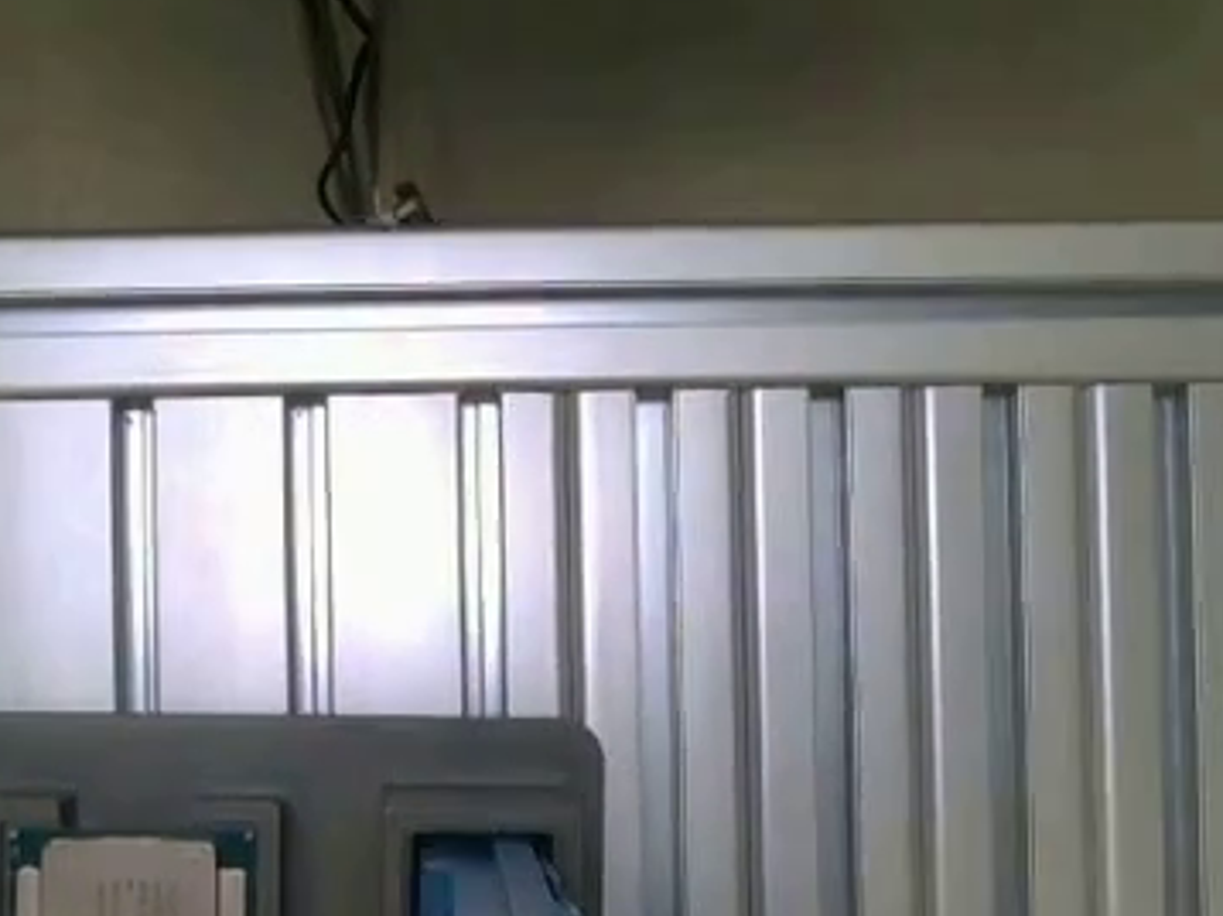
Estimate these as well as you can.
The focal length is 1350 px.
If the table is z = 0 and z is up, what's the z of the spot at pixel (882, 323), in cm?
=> 0.0 centimetres
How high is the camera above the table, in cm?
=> 30.5 centimetres
